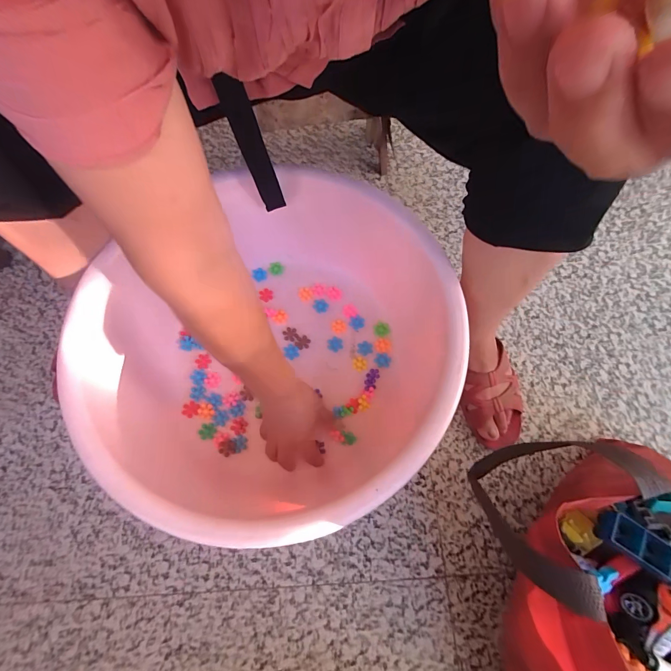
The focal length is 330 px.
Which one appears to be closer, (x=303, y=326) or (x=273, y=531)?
(x=273, y=531)

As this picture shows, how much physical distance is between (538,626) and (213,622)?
0.395 metres

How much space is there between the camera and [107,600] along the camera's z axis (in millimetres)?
448

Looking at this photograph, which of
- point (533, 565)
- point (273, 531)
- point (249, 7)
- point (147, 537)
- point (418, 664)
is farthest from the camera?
point (147, 537)

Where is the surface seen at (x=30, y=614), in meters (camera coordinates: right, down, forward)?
(-0.408, 0.372, 0.443)

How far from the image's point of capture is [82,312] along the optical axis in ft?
1.378

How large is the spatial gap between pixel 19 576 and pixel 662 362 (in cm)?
103.6

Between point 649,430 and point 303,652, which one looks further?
point 649,430

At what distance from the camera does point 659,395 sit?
0.544 meters

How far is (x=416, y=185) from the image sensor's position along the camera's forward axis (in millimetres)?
706

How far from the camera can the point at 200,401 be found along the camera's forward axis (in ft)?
1.703

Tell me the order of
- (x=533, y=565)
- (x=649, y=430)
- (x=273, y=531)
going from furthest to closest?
(x=649, y=430)
(x=273, y=531)
(x=533, y=565)

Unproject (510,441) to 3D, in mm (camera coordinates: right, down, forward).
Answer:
(265, 160, 502)

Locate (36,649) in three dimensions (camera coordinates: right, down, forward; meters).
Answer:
(-0.388, 0.407, 0.430)

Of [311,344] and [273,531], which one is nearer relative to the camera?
[273,531]

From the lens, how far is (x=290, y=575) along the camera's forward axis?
0.455 m

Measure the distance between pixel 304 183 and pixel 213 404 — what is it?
0.378 m

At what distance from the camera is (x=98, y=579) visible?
0.457m

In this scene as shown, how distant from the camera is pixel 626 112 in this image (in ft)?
0.232

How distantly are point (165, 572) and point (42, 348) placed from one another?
425 mm

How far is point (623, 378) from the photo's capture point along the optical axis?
556 millimetres

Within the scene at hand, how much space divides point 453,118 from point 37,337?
730 mm

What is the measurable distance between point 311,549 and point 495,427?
1.051 feet
